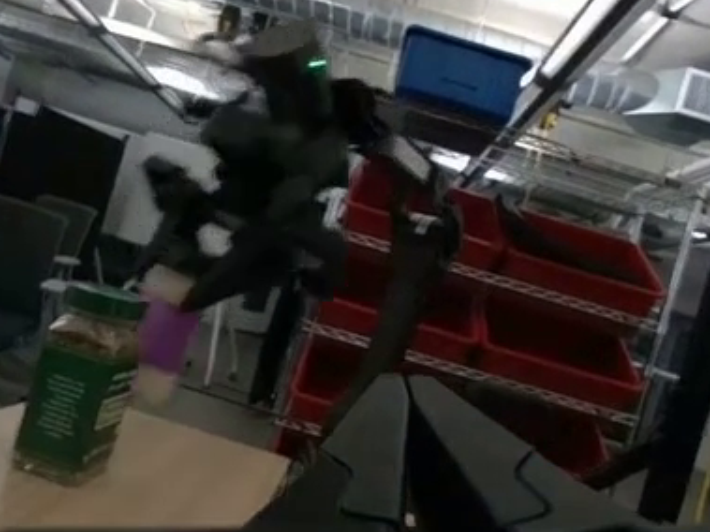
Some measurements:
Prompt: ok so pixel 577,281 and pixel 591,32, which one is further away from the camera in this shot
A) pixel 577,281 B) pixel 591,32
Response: B

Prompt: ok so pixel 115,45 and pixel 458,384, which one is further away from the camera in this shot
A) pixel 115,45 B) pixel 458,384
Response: A

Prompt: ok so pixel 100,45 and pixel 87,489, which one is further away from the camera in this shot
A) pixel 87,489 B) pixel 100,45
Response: B

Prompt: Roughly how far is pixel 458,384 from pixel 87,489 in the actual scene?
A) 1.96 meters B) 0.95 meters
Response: A

